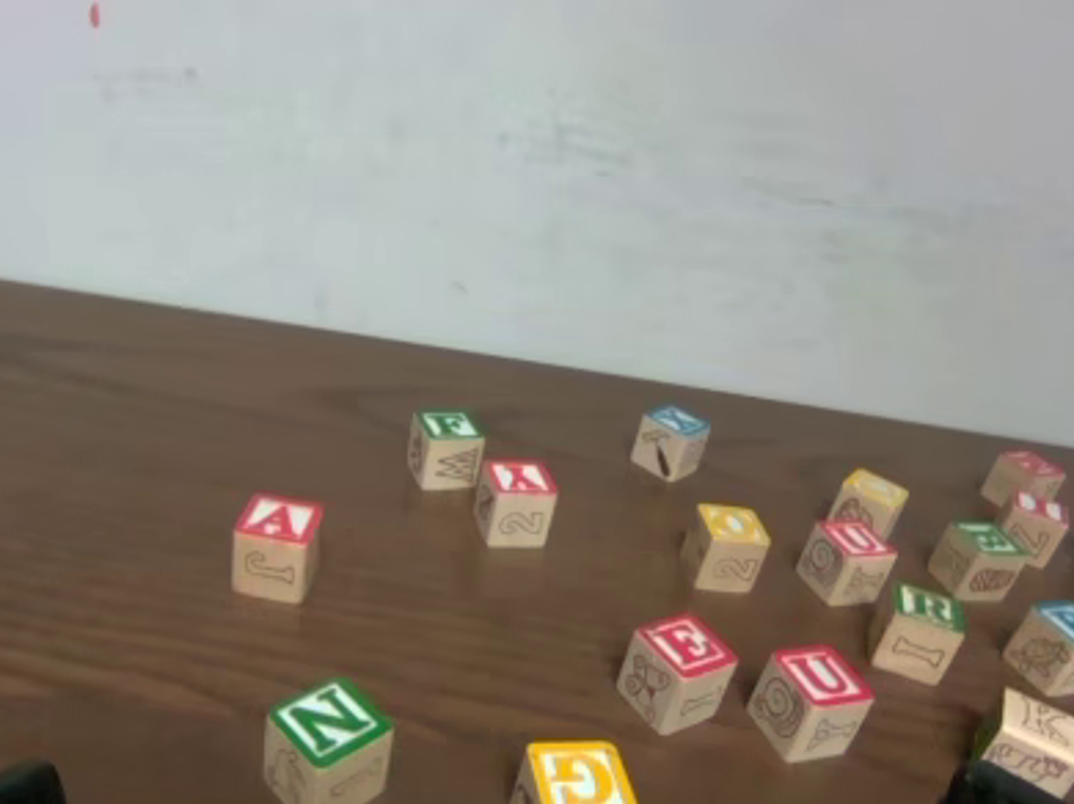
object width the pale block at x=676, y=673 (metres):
0.045
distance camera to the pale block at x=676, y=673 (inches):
12.9
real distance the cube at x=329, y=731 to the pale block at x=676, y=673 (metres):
0.128
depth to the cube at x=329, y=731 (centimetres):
27.3
